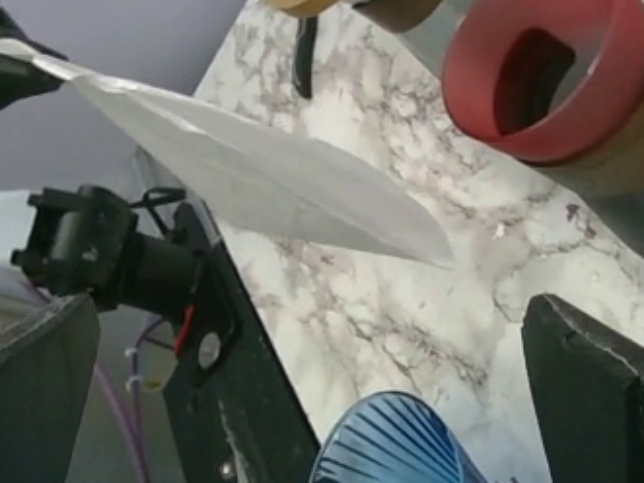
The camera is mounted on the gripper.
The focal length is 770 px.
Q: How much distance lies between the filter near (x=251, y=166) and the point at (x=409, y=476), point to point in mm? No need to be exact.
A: Roughly 211 mm
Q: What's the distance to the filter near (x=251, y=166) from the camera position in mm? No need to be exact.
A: Roughly 195 mm
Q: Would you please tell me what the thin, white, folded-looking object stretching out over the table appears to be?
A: A paper coffee filter
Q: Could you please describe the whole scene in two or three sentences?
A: A marble-patterned tabletop is seen at a tilt, with a blue ribbed conical object near the bottom and a red-rimmed round object at the upper right. A thin white paper item, which looks like a coffee filter, extends over the table from a dark gripper at the upper left. Black equipment with some cables sits beside the table on the left, and the camera's own dark jaws show at both sides.
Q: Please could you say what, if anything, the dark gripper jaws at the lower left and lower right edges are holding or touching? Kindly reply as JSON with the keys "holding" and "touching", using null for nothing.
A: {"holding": null, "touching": null}
